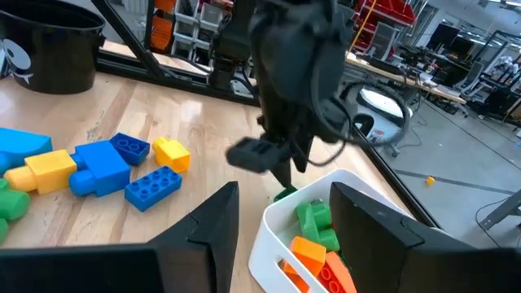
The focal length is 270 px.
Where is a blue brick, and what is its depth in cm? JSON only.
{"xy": [147, 190], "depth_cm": 31.3}
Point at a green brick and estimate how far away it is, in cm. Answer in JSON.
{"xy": [15, 199], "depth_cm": 24.9}
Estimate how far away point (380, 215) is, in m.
0.075
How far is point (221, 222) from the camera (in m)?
0.071
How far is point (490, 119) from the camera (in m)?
5.366
